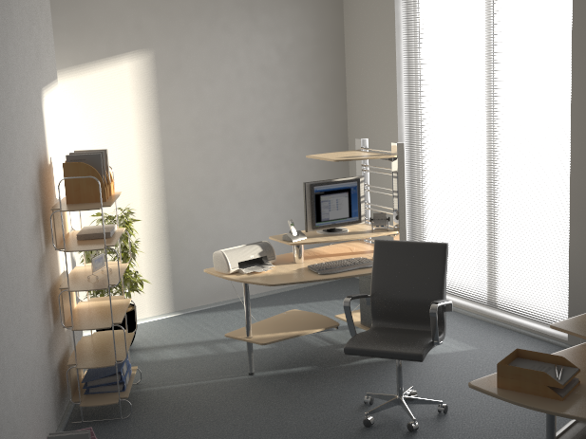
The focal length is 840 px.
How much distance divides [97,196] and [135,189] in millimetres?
1887

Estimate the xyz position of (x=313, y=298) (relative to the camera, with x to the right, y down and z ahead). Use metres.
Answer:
(0.20, 0.74, 7.88)

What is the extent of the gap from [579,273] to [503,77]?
1.71 meters

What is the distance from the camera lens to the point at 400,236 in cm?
642

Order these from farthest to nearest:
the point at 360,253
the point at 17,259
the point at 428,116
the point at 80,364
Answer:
1. the point at 428,116
2. the point at 360,253
3. the point at 80,364
4. the point at 17,259

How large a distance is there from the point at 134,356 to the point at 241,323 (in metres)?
1.02

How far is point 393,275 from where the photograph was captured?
5337 mm

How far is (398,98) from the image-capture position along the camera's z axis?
757 cm

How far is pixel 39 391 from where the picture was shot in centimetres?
493

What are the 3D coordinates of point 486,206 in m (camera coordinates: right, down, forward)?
(1.63, -0.11, 6.99)

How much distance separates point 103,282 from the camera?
540 centimetres

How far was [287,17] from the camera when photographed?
25.5ft

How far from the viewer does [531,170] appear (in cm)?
637

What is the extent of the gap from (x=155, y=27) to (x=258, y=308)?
2.61 meters

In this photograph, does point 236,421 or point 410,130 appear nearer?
point 236,421

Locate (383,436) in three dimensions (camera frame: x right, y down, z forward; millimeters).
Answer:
(536, 1289, 4980)

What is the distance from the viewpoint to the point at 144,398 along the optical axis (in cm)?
578

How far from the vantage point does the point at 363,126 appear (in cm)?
807

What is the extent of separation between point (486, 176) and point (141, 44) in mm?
3061

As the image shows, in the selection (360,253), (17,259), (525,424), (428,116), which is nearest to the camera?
(17,259)

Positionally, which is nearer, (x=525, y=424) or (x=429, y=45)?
(x=525, y=424)

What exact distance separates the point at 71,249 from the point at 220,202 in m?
2.59

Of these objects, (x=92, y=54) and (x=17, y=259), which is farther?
(x=92, y=54)
